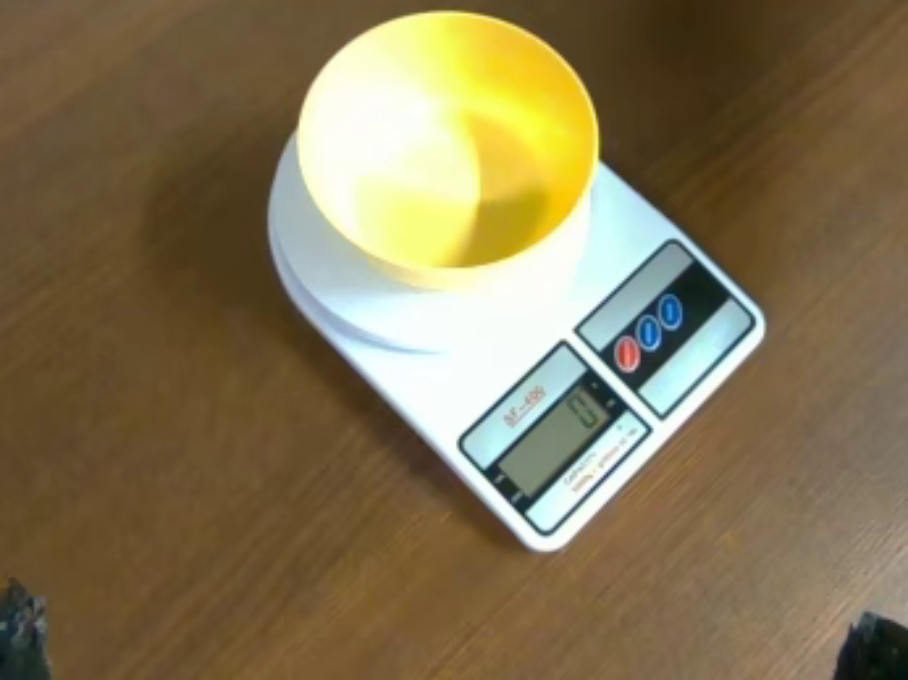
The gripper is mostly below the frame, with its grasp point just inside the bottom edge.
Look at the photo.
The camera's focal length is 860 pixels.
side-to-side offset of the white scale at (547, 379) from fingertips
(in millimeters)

41 mm to the right

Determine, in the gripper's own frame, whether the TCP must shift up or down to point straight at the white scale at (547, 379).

down

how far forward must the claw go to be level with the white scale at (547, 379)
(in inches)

roughly 10.3 in

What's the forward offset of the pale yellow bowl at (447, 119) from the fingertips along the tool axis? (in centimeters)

roughly 32.7 cm

